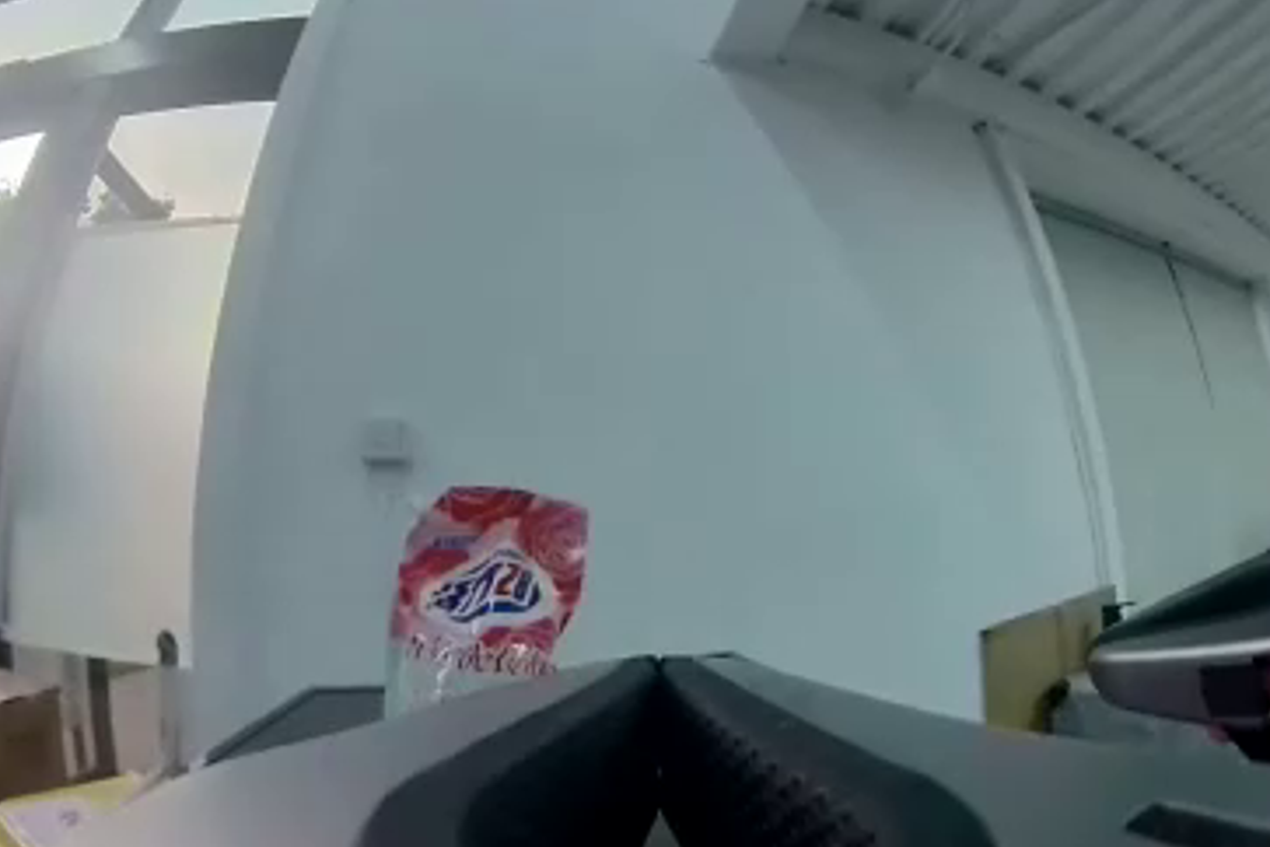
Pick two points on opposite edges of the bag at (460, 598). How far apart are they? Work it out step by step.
Actual size ~ 20.7 cm
Endpoints: (393, 598), (579, 598)
Size in pixels = 579 - 393 = 186 px
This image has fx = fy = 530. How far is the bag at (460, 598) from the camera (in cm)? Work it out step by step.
Depth = focal length * actual size / size in pixels = 530 * 20.7 / 186 = 59.0 cm
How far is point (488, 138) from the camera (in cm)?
127.2
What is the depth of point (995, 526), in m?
1.393
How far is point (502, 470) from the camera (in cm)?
107.6
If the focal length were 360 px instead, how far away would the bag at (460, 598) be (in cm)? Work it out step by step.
Depth = focal length * actual size / size in pixels = 360 * 20.7 / 186 = 40.1 cm
